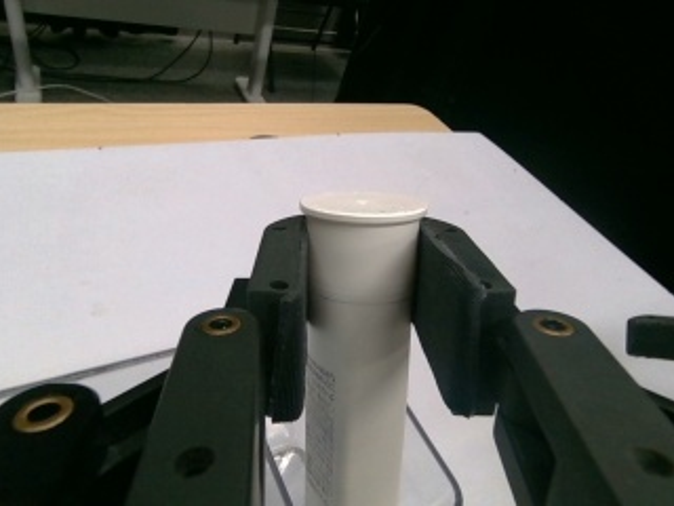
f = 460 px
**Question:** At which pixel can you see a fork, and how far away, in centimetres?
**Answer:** no fork visible

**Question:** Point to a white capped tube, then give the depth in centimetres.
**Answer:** (361, 317), 9.9 cm

